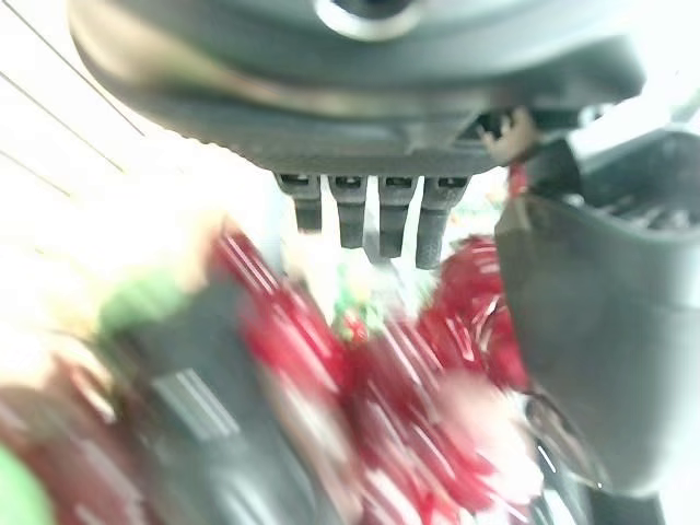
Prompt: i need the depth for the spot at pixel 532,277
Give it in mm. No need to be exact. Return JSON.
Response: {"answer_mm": 72}

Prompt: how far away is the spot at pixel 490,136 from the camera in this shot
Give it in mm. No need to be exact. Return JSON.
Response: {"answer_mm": 58}

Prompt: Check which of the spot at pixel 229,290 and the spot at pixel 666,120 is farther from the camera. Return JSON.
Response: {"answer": "spot at pixel 229,290"}

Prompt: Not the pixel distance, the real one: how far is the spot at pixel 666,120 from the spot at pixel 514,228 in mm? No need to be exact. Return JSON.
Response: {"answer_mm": 30}

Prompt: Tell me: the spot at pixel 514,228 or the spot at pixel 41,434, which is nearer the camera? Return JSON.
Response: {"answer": "spot at pixel 514,228"}

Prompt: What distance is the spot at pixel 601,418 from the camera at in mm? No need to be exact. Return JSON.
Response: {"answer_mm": 71}

